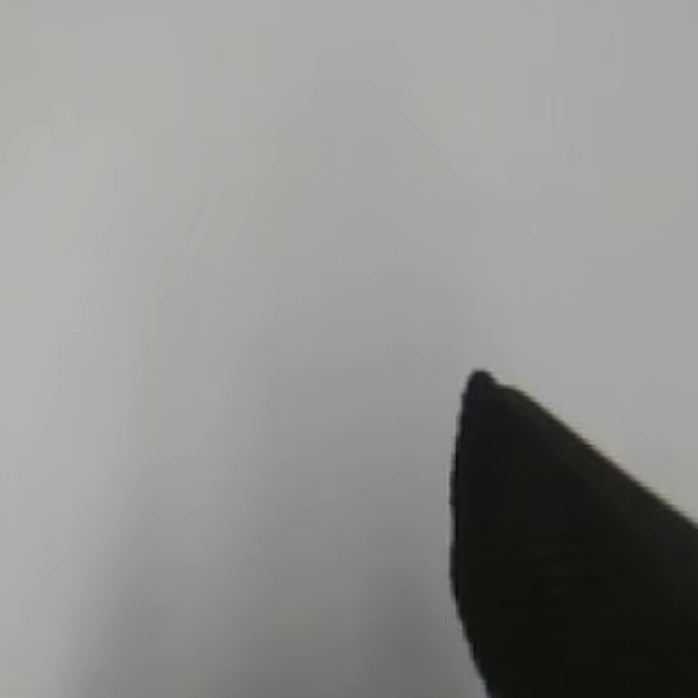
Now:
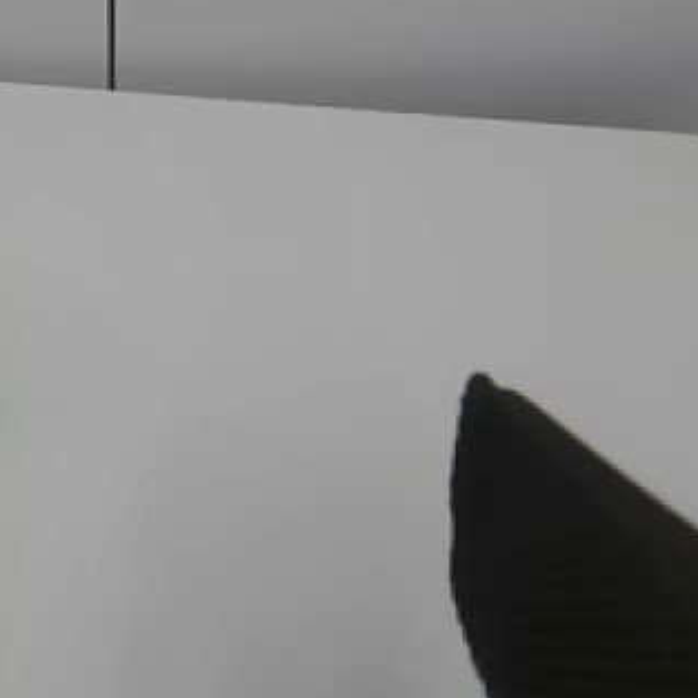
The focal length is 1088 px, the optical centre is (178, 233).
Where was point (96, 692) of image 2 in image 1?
[102, 126]
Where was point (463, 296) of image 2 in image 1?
out of view
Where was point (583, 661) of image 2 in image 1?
on the gripper
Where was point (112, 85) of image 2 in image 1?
out of view
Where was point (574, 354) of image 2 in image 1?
out of view
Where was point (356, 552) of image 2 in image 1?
[335, 12]
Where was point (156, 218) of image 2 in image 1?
out of view
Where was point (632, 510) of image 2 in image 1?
on the gripper
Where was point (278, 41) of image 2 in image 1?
out of view
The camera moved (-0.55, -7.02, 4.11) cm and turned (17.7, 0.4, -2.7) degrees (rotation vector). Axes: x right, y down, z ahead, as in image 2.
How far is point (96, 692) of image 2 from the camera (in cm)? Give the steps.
Same point in image 1: (102, 126)
Lens distortion: small
Corrected for the turn = (102, 126) rotated by (-17.7, -0.4, 2.7) degrees = (90, 462)
Disparity in y = 462 − 692 = -230 px
Pixels from centre = 462 − 233 = 229 px
Depth = (focal length × move down − pixels from centre × move ahead) / disparity = (1088 × (-7.02) − 229 × 4.11) / (-230) = (-7637.76 − 941.19) / (-230) = -8578.95 / (-230) = 37.3 cm
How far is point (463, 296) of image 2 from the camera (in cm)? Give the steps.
Same point in image 1: out of view, so can't triangulate
Estimated depth ≈ 54.5 cm
